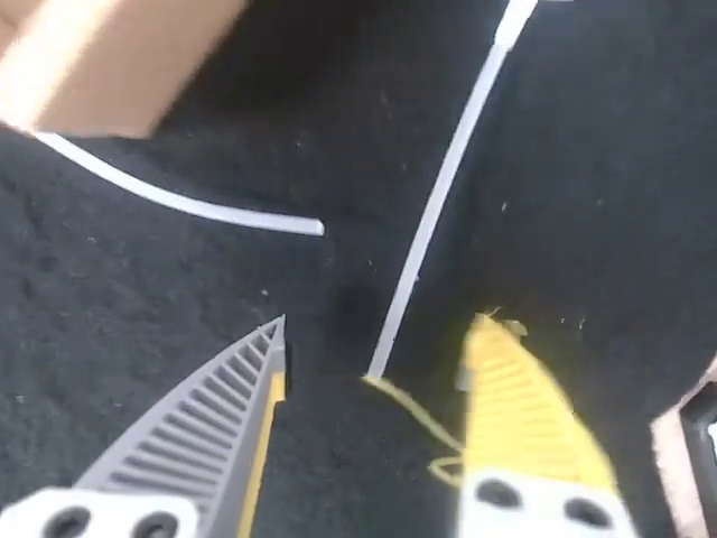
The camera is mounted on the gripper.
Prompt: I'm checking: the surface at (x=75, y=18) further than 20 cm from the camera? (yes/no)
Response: No

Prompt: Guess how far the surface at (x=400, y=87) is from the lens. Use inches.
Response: 5.0

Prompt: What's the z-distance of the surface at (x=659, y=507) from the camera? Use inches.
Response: 5.8

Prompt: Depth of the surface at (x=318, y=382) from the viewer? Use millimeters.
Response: 143

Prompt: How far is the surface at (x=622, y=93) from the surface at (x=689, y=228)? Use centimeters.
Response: 3.9

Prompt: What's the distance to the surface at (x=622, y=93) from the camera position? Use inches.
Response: 5.0

